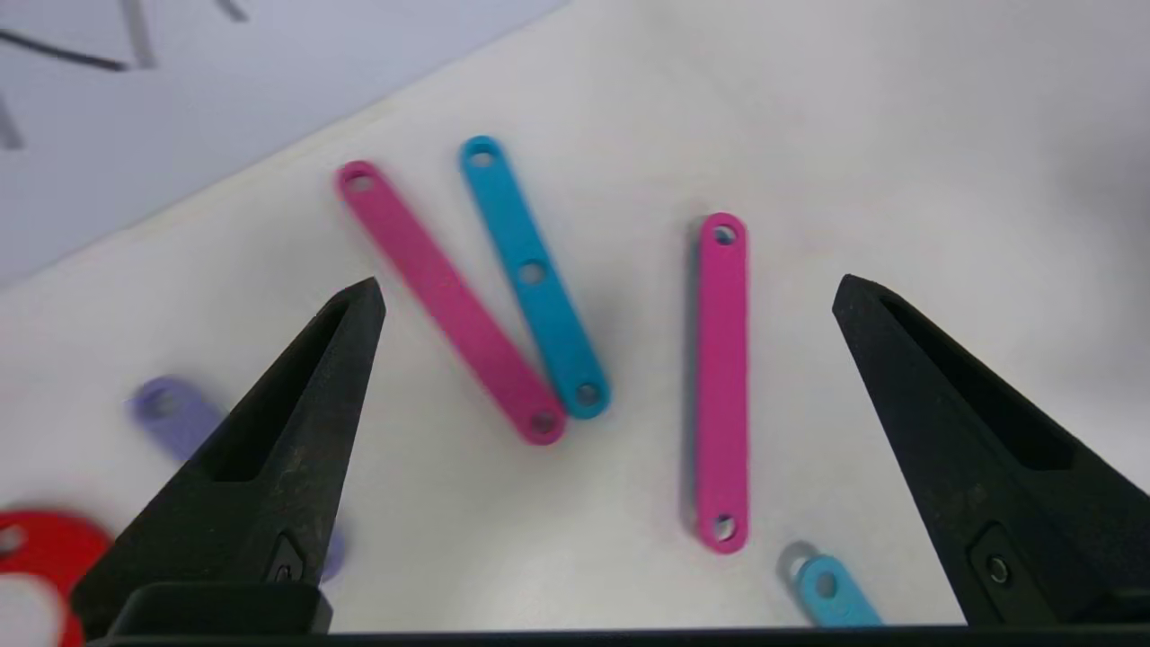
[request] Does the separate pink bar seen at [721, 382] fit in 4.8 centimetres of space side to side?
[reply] yep
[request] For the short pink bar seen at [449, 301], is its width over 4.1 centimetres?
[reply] nope
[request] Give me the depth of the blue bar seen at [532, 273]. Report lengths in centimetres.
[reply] around 22.8 centimetres
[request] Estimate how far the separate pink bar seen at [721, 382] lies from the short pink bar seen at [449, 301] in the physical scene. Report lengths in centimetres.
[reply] around 10.8 centimetres
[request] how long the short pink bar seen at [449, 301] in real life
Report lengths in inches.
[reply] around 5.2 inches
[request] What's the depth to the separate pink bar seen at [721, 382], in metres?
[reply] around 0.223 metres
